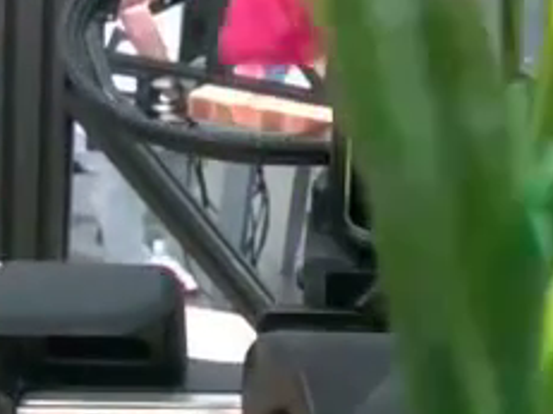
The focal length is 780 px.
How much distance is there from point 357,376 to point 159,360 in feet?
0.152

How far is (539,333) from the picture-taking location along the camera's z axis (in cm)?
6.6

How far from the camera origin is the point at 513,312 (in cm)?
6.6

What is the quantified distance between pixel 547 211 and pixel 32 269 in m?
0.122

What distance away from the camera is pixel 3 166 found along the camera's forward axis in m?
0.493

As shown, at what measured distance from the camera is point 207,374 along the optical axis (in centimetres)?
17.2

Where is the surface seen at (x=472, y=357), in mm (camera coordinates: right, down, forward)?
(17, 13, 66)

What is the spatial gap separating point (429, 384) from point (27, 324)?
9.9 centimetres

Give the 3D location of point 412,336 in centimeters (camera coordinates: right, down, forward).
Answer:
(1.2, 1.2, 6.8)

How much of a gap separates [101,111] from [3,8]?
0.073m

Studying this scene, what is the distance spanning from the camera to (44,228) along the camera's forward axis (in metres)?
0.504

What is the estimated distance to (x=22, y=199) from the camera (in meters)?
0.499

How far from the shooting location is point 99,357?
0.165 m

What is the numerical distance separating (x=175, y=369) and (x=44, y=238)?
1.184 ft

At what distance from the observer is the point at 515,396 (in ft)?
0.220

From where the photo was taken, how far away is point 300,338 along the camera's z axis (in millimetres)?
142

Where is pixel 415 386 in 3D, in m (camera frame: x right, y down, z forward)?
(0.013, 0.017, 0.070)
